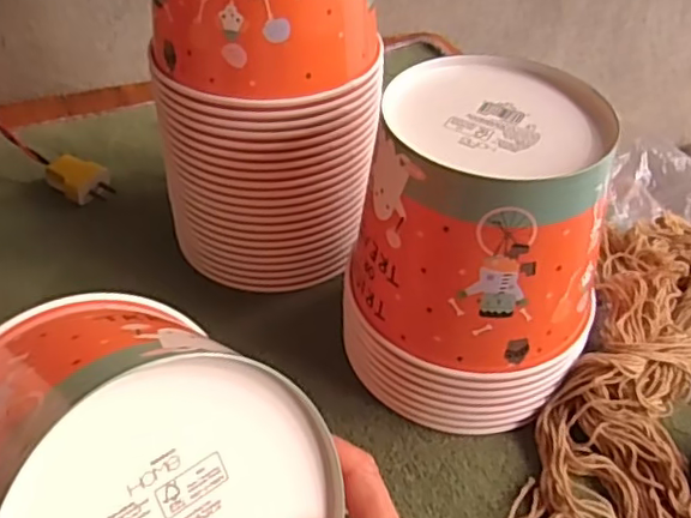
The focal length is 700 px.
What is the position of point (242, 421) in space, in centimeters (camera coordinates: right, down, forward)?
(-4.0, 6.3, 28.1)

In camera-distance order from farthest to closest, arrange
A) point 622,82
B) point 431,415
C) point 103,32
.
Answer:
1. point 622,82
2. point 103,32
3. point 431,415

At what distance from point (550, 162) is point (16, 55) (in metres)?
0.59

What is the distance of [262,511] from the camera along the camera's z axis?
287mm

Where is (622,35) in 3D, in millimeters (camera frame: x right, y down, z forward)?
(433, -350, 1067)

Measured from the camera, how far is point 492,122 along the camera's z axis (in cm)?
39.3

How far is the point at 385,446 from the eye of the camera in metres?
0.45

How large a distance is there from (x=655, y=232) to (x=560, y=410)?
174mm

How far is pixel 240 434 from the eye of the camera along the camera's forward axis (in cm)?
28.2

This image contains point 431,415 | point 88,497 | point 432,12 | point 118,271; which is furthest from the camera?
point 432,12

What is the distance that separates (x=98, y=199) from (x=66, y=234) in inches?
1.74

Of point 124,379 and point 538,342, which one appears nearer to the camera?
point 124,379

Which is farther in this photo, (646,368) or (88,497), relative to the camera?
(646,368)

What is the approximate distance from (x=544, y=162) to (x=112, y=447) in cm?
24.4

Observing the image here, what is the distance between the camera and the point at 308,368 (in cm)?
49.4

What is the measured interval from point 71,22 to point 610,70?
0.83m

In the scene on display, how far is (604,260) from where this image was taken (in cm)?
51.9

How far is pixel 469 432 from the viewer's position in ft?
1.50

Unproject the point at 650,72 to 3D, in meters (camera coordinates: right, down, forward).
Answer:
(0.520, -0.318, 1.166)

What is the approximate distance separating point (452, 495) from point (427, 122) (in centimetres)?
22.0

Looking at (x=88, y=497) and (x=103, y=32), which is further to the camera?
(x=103, y=32)

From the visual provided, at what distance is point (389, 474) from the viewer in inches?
17.26

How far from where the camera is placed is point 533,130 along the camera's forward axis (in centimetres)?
38.8
